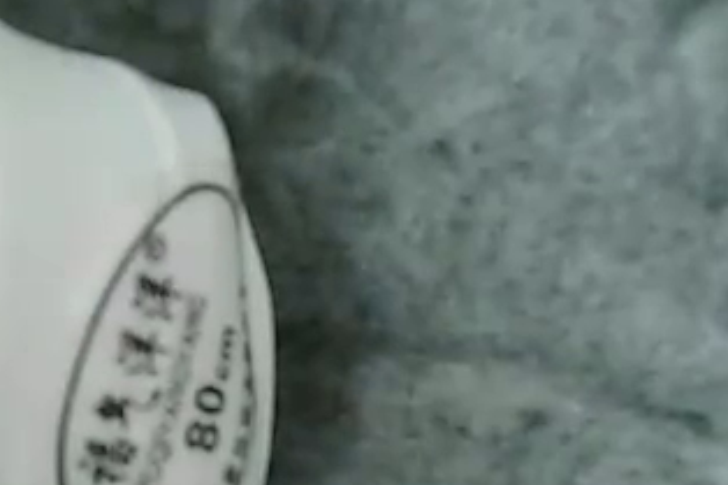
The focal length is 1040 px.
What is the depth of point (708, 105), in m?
0.091
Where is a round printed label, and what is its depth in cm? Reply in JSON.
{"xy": [158, 379], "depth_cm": 9.5}
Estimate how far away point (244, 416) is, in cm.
9.8
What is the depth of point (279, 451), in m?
0.107
